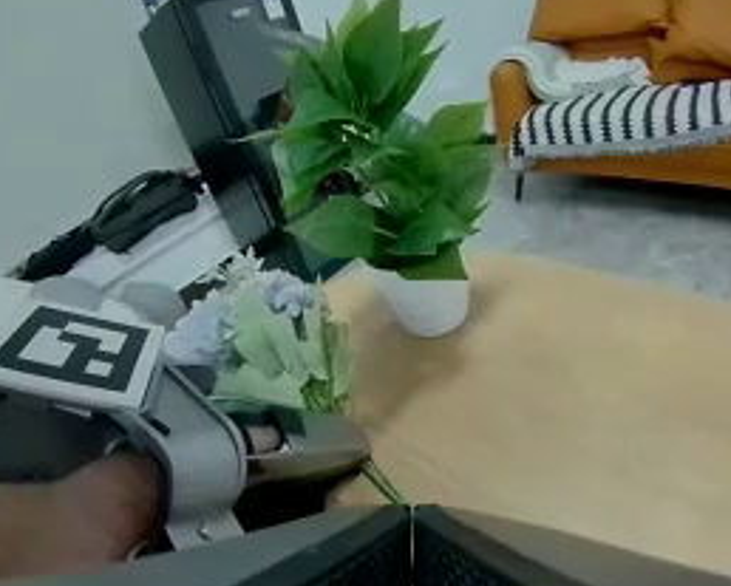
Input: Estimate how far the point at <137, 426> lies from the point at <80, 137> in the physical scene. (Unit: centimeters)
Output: around 191.7 cm
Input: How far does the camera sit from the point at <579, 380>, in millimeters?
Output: around 337 mm
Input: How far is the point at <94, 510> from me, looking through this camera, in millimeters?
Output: around 118 mm
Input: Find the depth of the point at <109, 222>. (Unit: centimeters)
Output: around 153.6 cm
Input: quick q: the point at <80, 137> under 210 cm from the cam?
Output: yes
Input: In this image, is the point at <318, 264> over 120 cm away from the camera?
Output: yes
